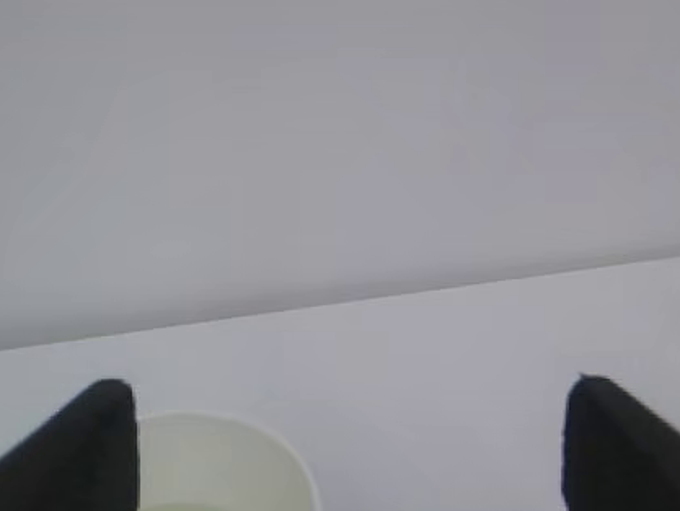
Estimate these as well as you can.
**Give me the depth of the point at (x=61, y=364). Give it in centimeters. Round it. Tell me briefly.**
The estimated depth of the point at (x=61, y=364) from the camera is 49 cm.

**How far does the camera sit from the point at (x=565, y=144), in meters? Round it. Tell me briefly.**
The camera sees the point at (x=565, y=144) at a depth of 0.61 m.

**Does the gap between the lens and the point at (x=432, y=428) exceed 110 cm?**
nope

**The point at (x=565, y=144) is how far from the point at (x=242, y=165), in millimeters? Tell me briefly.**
distance from the point at (x=242, y=165) to the point at (x=565, y=144) is roughly 256 mm

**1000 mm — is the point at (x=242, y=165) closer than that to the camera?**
yep

